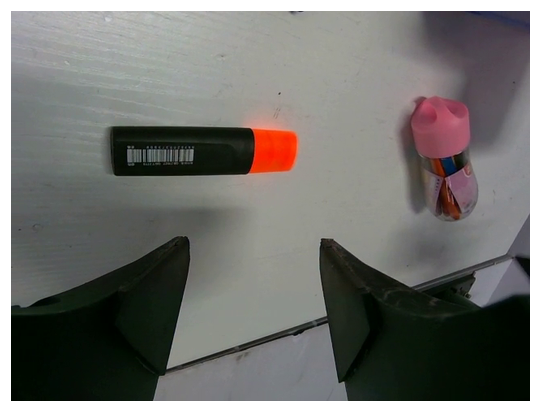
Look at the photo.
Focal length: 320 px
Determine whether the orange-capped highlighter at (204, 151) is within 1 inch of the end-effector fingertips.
no
